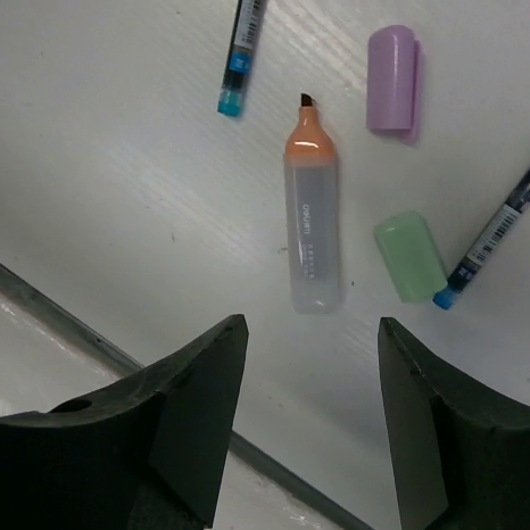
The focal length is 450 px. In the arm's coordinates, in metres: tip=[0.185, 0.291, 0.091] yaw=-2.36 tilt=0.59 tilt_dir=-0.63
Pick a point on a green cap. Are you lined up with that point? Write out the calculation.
Green cap: at (411, 256)
Going straight down, the gripper lands at: (333, 264)
Offset right in the image: about 0.037 m
Offset up in the image: about 0.008 m
Image right, in the arm's axes = (cos(yaw), sin(yaw)) = (cos(-2.36), sin(-2.36)) = (-0.710, -0.704)
Image up, in the arm's axes = (-sin(yaw), cos(yaw)) = (0.704, -0.710)
Move = offset right * image right + offset up * image up = 0.037 * (-0.710, -0.704) + 0.008 * (0.704, -0.710) = (-0.021, -0.032) m
Target = tip + move = (0.185, 0.291) + (-0.021, -0.032) = (0.164, 0.259) m
Distance to move = sqrt((-0.021)^2 + (-0.032)^2) = 0.038 m
Lined up (within 0.02 m)? 0.038 >= 0.02, so no
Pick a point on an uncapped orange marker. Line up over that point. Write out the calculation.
Uncapped orange marker: at (312, 221)
Going straight down, the gripper lands at: (333, 264)
Offset right in the image: about -0.009 m
Offset up in the image: about 0.022 m
Image right, in the arm's axes = (cos(yaw), sin(yaw)) = (cos(-2.36), sin(-2.36)) = (-0.710, -0.704)
Image up, in the arm's axes = (-sin(yaw), cos(yaw)) = (0.704, -0.710)
Move = offset right * image right + offset up * image up = -0.009 * (-0.710, -0.704) + 0.022 * (0.704, -0.710) = (0.022, -0.009) m
Target = tip + move = (0.185, 0.291) + (0.022, -0.009) = (0.207, 0.282) m
Distance to move = sqrt(0.022^2 + (-0.009)^2) = 0.024 m
Already lined up (within 0.02 m)? 0.024 >= 0.02, so no
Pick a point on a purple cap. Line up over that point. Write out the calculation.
Purple cap: at (391, 77)
Going straight down, the gripper lands at: (333, 264)
Offset right in the image: about 0.026 m
Offset up in the image: about 0.084 m
Image right, in the arm's axes = (cos(yaw), sin(yaw)) = (cos(-2.36), sin(-2.36)) = (-0.710, -0.704)
Image up, in the arm's axes = (-sin(yaw), cos(yaw)) = (0.704, -0.710)
Move = offset right * image right + offset up * image up = 0.026 * (-0.710, -0.704) + 0.084 * (0.704, -0.710) = (0.041, -0.078) m
Target = tip + move = (0.185, 0.291) + (0.041, -0.078) = (0.226, 0.213) m
Distance to move = sqrt(0.041^2 + (-0.078)^2) = 0.088 m
Already lined up (within 0.02 m)? 0.088 >= 0.02, so no
